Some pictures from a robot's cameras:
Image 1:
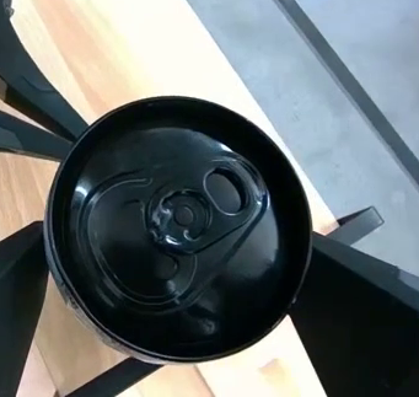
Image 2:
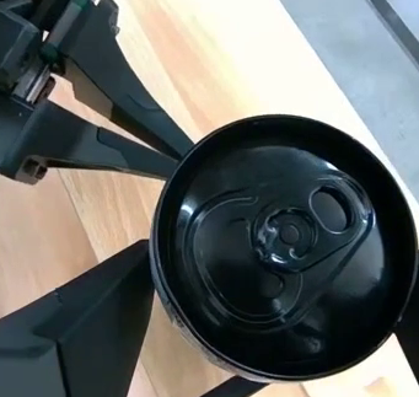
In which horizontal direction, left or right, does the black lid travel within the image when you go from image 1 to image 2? right
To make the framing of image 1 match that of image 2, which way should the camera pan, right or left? left
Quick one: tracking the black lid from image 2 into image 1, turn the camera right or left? left
